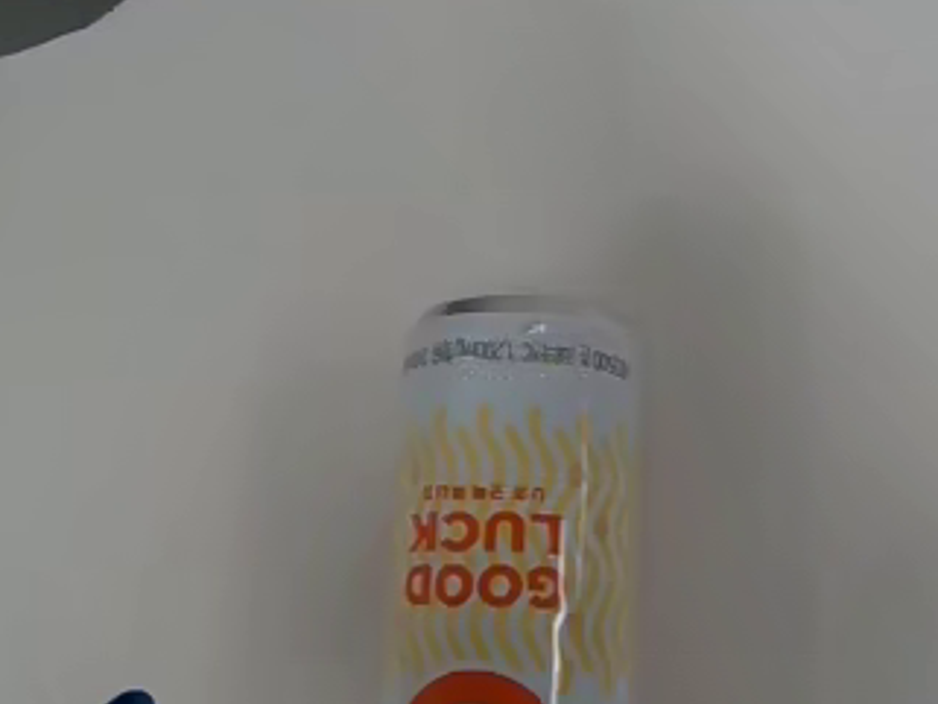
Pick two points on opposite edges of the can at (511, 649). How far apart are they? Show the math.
True size ≈ 4.8 cm
Opposite edges: (388, 649), (628, 650)
Size in the image = √((628 - 388)² + (650 - 649)²) = 240 px
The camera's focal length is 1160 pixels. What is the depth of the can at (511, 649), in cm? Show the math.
Depth = focal length × true size / size in the image = 1160 × 4.8 / 240 = 23.2 cm
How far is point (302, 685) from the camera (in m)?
0.274
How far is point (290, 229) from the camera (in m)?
0.304
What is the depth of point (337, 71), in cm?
31.3
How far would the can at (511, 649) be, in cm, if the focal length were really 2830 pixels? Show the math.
Depth = focal length × true size / size in the image = 2830 × 4.8 / 240 = 56.6 cm
